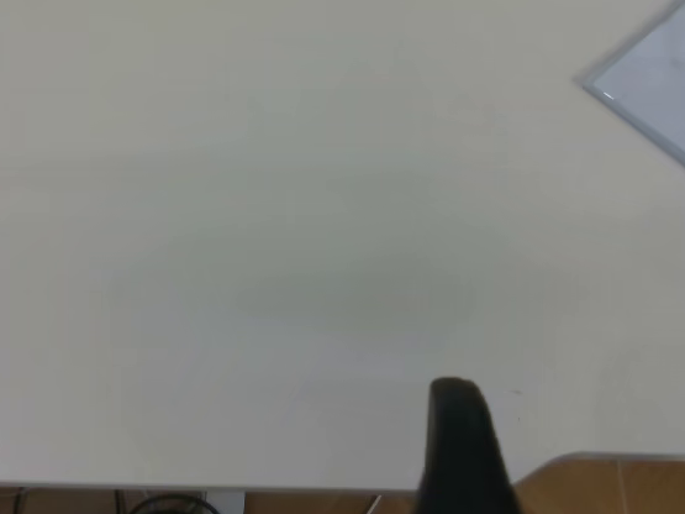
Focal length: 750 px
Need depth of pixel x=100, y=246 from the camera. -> About 51.4 cm
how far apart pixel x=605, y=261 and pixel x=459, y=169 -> About 11.6 cm
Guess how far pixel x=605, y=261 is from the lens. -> About 50.4 cm
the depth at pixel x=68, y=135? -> About 55.7 cm
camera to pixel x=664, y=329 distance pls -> About 48.1 cm
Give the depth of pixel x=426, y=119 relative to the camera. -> About 55.9 cm
